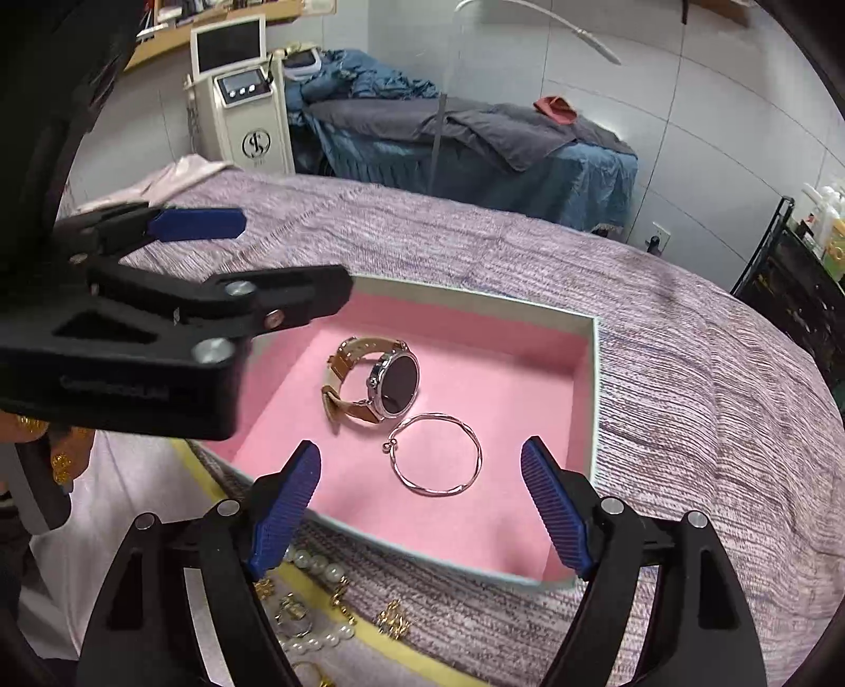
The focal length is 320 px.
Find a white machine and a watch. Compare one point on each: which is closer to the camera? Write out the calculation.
White machine: pixel (249, 106), depth ≈ 88.4 cm
Watch: pixel (394, 378), depth ≈ 18.1 cm
Compare the depths: 18.1 < 88.4
Closer to the camera: watch
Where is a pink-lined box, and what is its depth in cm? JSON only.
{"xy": [591, 402], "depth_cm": 14.1}
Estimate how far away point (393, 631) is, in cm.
11.2
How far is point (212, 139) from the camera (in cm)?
90.9
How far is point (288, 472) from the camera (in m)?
0.089
